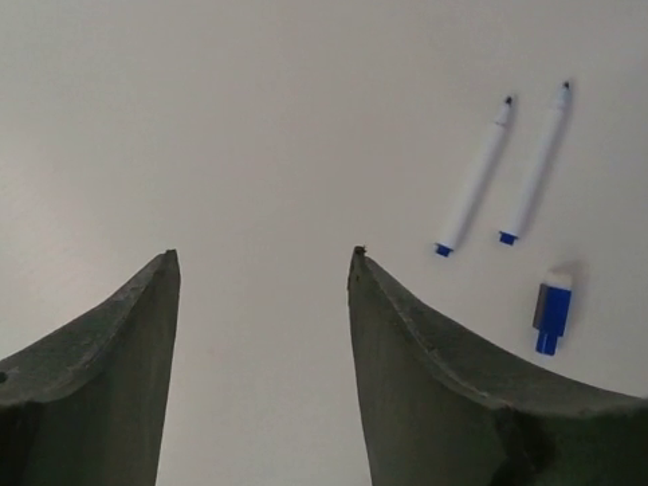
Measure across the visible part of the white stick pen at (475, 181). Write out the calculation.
Actual size ≈ 8.8 cm
Opposite edges: (443, 255), (513, 98)
Size in the image = √((513 − 443)² + (255 − 98)²) = 172 px
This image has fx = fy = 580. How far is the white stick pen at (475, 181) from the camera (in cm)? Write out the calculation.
Distance = focal length × actual size / size in the image = 580 × 8.8 / 172 = 29.7 cm
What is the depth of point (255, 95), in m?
0.314
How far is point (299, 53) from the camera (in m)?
0.311
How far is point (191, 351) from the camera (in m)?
0.314
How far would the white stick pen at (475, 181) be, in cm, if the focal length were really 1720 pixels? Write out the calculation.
Distance = focal length × actual size / size in the image = 1720 × 8.8 / 172 = 88.0 cm
